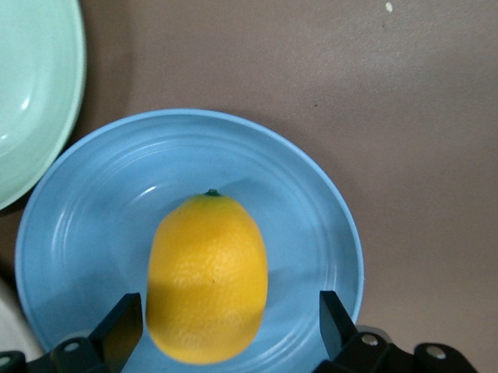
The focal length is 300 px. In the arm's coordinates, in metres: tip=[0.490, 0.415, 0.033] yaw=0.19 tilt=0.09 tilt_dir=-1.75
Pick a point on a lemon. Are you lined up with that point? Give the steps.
Lemon: at (207, 279)
Spot straight below the gripper: (231, 297)
Gap right in the image ≈ -0.008 m
Gap up in the image ≈ 0.025 m
Image right, in the arm's axes = (cos(yaw), sin(yaw)) = (cos(0.19), sin(0.19)) = (0.982, 0.189)
Image up, in the arm's axes = (-sin(yaw), cos(yaw)) = (-0.189, 0.982)
Move = gap right × image right + gap up × image up = -0.008 × (0.982, 0.189) + 0.025 × (-0.189, 0.982) = (-0.013, 0.023) m
New position = tip + move = (0.490, 0.415) + (-0.013, 0.023) = (0.477, 0.438) m
Distance to move = √((-0.013)² + 0.023²) = 0.026 m
Lined up (within 0.02 m)? 0.026 ≥ 0.02, so no
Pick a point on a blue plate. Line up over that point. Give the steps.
Blue plate: at (311, 202)
Spot straight below the gripper: (231, 297)
Gap right in the image ≈ 0.045 m
Gap up in the image ≈ 0.049 m
Image right, in the arm's axes = (cos(yaw), sin(yaw)) = (cos(0.19), sin(0.19)) = (0.982, 0.189)
Image up, in the arm's axes = (-sin(yaw), cos(yaw)) = (-0.189, 0.982)
Move = gap right × image right + gap up × image up = 0.045 × (0.982, 0.189) + 0.049 × (-0.189, 0.982) = (0.035, 0.057) m
New position = tip + move = (0.490, 0.415) + (0.035, 0.057) = (0.525, 0.472) m
Distance to move = √(0.035² + 0.057²) = 0.067 m
Lined up before moving (within 0.02 m)? 0.067 ≥ 0.02, so no
